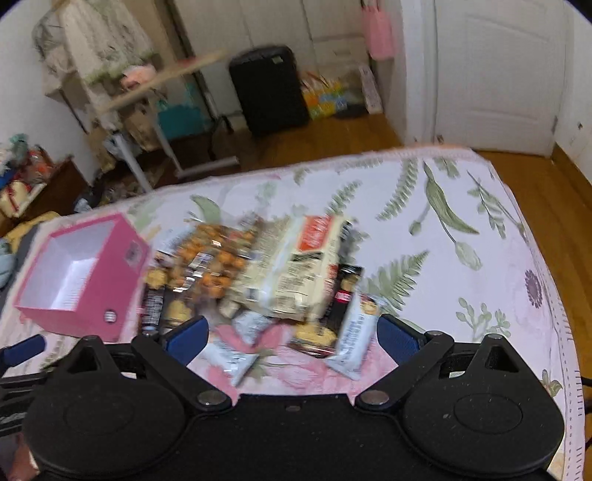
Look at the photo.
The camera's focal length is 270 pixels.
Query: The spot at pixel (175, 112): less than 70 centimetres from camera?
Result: no
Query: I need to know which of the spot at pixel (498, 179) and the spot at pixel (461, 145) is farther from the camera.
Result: The spot at pixel (461, 145) is further away.
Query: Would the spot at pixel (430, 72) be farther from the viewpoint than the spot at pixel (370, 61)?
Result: no
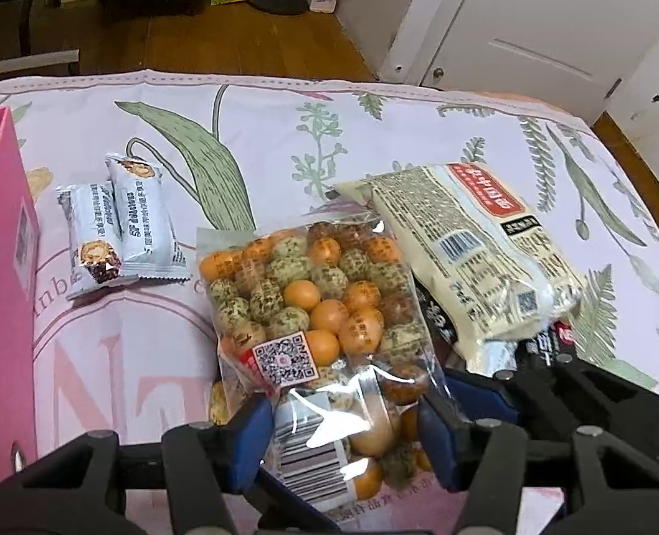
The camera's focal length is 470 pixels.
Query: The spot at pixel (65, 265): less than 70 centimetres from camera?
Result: yes
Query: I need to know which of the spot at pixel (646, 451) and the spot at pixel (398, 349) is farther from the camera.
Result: The spot at pixel (398, 349) is further away.
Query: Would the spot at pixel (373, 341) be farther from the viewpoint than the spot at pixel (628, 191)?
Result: no
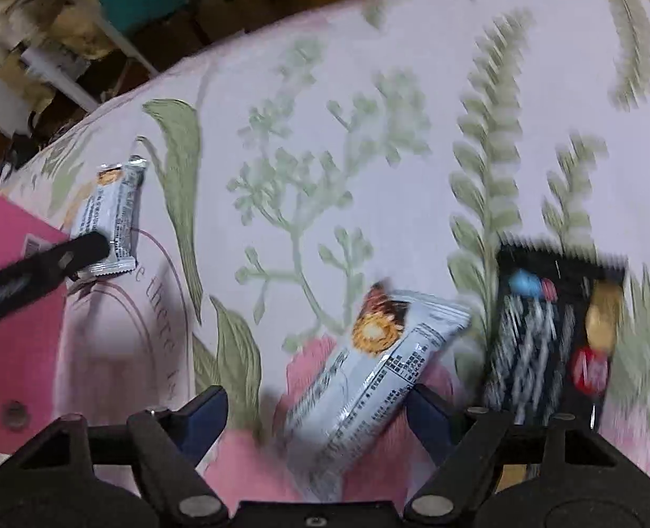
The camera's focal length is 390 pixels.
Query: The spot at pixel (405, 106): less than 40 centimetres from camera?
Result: yes
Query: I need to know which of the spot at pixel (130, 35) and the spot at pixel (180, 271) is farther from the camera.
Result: The spot at pixel (130, 35) is further away.
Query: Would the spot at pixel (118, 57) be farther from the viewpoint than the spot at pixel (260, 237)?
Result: yes
